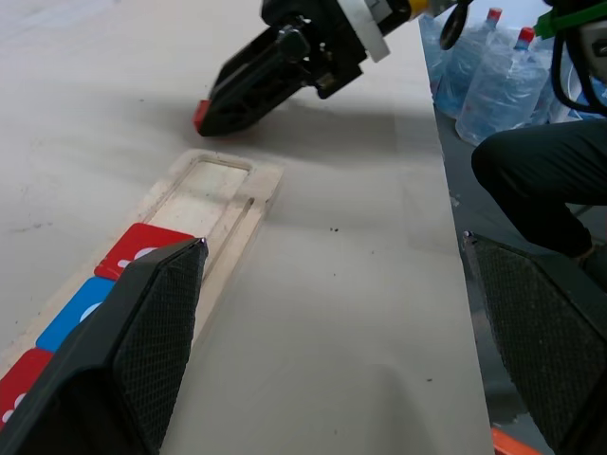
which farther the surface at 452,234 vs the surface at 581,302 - the surface at 452,234
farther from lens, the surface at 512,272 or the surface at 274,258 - the surface at 274,258
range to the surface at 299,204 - 7.7 inches
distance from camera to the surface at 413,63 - 13.6 inches
